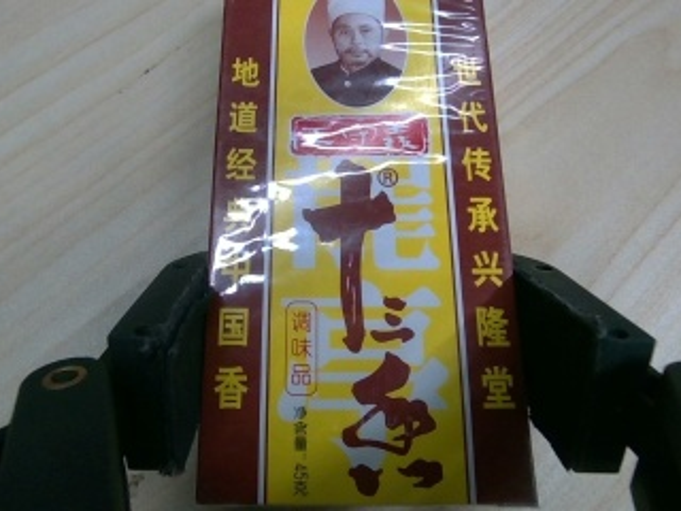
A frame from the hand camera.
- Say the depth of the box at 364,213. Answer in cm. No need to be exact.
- I'd estimate 8 cm.
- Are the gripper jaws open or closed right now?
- Open, either side of the box
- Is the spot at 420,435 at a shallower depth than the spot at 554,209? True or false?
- true
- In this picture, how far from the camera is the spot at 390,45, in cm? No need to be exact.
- The spot at 390,45 sits about 9 cm away.
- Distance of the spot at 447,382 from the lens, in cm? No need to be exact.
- I'd say 8 cm.
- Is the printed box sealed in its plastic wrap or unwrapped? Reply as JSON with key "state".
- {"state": "sealed"}
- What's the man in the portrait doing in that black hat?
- His hat is white, not black; he's just posing.
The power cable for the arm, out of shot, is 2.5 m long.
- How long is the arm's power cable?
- 2.5 m
